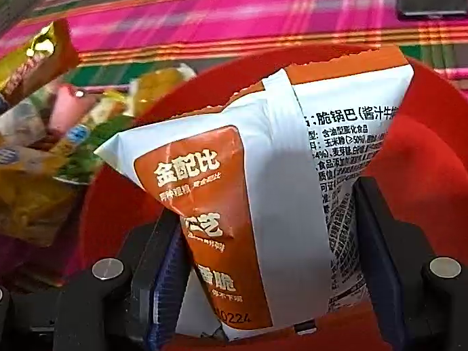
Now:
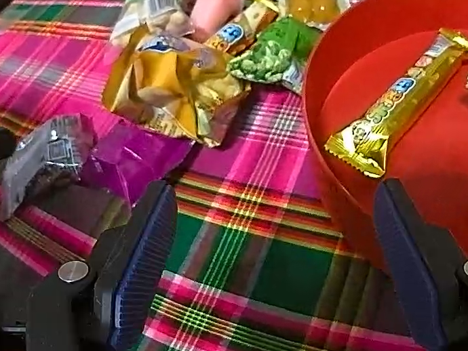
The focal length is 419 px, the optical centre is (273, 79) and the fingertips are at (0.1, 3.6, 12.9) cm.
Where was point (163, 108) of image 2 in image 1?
[1, 214]
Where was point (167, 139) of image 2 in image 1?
[12, 239]
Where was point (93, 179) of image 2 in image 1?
out of view
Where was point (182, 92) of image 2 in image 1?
[10, 201]
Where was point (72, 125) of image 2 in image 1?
out of view
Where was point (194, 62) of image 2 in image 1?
[20, 173]
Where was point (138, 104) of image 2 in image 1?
out of view
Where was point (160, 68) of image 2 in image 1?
out of view
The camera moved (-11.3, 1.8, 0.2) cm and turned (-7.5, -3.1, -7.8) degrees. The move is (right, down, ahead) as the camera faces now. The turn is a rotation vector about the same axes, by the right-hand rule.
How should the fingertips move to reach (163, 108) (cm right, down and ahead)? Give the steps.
Match in image 1: (1, 214)
Lens distortion: too large to triangulate
Estimated depth: about 23.3 cm
Right of the camera: about -6.3 cm
Down from the camera: about 1.6 cm
From the fingertips = (right, down, depth) - fingertips = (-6.3, 1.6, 23.3) - (0.1, 3.6, 12.9) = (-6.4, -2.0, 10.4) cm
Would closing now pinch that exact spot? no
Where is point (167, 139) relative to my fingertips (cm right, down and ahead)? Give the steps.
Match in image 1: (12, 239)
Lens distortion: too large to triangulate
Estimated depth: about 25.1 cm
Right of the camera: about -6.5 cm
Down from the camera: about 3.7 cm
From the fingertips = (right, down, depth) - fingertips = (-6.5, 3.7, 25.1) - (0.1, 3.6, 12.9) = (-6.6, 0.1, 12.2) cm
Would closing now pinch that exact spot? no
